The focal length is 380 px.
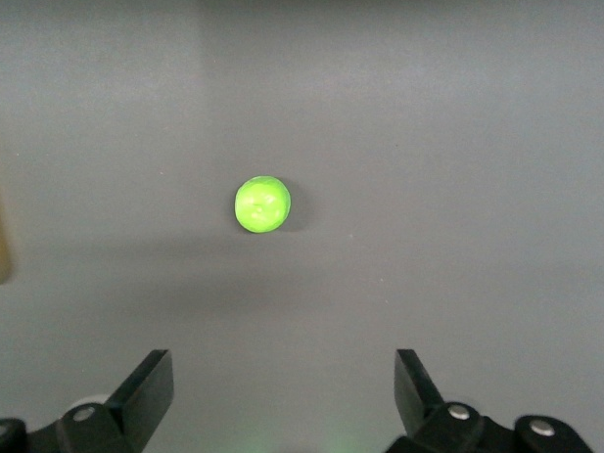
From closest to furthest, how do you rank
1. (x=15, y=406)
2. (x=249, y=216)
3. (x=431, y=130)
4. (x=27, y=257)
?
1. (x=249, y=216)
2. (x=431, y=130)
3. (x=27, y=257)
4. (x=15, y=406)

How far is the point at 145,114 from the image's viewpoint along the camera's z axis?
52.7 cm

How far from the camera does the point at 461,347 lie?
24.25 inches

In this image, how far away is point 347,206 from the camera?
0.559 metres

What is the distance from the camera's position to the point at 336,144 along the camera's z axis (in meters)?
0.536

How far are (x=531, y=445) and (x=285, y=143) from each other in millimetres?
484

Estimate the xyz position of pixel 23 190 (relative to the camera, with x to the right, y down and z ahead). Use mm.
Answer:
(-412, -54, 555)

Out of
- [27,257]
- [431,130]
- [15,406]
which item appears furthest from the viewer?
[15,406]

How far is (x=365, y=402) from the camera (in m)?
0.644

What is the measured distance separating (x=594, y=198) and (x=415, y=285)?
28.9cm

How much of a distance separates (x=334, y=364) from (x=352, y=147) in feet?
1.158

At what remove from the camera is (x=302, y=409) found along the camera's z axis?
2.127ft

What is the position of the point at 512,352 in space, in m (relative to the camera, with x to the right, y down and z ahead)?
(0.347, 0.208, 0.618)

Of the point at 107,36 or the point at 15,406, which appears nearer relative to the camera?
the point at 107,36

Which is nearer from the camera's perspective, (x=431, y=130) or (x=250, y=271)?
(x=431, y=130)

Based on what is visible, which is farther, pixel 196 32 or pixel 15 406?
pixel 15 406

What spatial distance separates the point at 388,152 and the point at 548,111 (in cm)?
22.7

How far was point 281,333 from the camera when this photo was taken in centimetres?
61.2

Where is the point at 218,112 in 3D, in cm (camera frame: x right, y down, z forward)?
(-11.6, -15.9, 52.6)

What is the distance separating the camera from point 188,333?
613 millimetres

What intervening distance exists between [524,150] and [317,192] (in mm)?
300

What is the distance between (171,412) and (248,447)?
150 millimetres

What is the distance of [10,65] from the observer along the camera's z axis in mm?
512
